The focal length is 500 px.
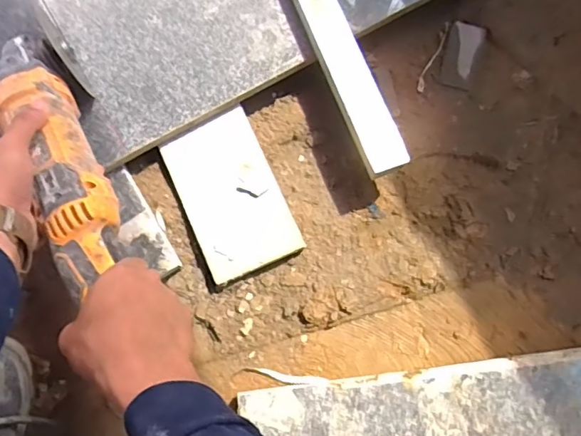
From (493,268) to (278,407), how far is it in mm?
273

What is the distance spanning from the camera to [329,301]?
535mm

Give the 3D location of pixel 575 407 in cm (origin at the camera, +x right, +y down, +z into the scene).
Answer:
(28.6, 19.0, 50.3)

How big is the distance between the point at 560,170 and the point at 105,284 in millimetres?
493

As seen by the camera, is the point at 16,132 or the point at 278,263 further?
the point at 278,263

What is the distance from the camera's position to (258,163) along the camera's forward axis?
55.0 cm

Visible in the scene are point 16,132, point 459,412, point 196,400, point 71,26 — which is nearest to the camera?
point 196,400

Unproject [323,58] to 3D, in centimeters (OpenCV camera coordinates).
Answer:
(3.5, -17.0, 53.4)

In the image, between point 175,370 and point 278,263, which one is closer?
point 175,370

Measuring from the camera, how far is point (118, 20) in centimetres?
56.0

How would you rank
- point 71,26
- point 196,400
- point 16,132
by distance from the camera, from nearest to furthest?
point 196,400 < point 16,132 < point 71,26

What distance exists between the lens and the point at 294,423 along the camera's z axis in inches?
19.72

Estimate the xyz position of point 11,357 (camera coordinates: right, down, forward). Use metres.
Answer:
(-0.274, 0.137, 0.492)

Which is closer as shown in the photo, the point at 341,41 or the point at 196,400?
the point at 196,400

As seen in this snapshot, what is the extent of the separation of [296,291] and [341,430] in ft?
0.48

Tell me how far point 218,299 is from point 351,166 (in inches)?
8.15

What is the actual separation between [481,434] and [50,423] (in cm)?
42.9

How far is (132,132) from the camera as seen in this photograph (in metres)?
0.54

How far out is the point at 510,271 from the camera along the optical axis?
547 mm

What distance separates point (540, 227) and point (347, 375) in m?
0.27

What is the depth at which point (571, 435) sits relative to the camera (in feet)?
1.64

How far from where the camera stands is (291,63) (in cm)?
55.0

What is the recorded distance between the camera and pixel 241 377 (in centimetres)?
53.5
